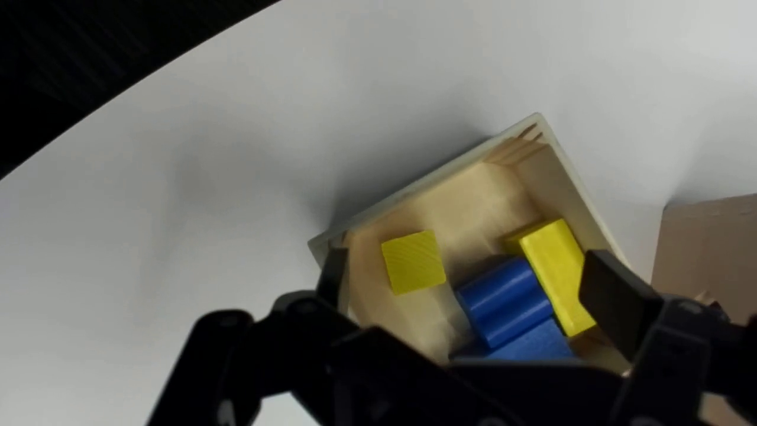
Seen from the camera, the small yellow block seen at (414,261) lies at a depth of 23.9 cm.
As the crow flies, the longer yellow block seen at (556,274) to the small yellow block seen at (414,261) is 7.7 cm.
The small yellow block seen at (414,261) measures 3.1 cm across.
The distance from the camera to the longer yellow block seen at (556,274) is 23.5 cm.
